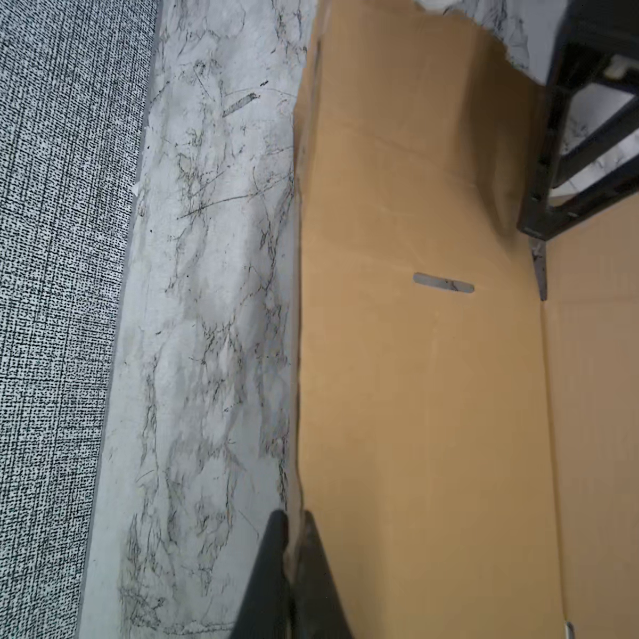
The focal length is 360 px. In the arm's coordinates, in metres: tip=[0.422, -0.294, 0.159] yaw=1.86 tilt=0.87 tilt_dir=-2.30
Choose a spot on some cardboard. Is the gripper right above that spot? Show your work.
Cardboard: pixel (540, 453)
Where the gripper would land: (344, 505)
Offset right in the picture: about 0.065 m
Offset up in the picture: about 0.012 m
Picture right, in the arm's axes = (cos(yaw), sin(yaw)) = (cos(1.86), sin(1.86)) = (-0.285, 0.958)
Picture up, in the arm's axes = (-sin(yaw), cos(yaw)) = (-0.958, -0.285)
Move = offset right * picture right + offset up * picture up = 0.065 * (-0.285, 0.958) + 0.012 * (-0.958, -0.285) = (-0.030, 0.059) m
New position = tip + move = (0.422, -0.294) + (-0.030, 0.059) = (0.392, -0.235) m
Length of the move = sqrt((-0.030)^2 + 0.059^2) = 0.066 m
Lined up (within 0.02 m)? 0.066 >= 0.02, so no
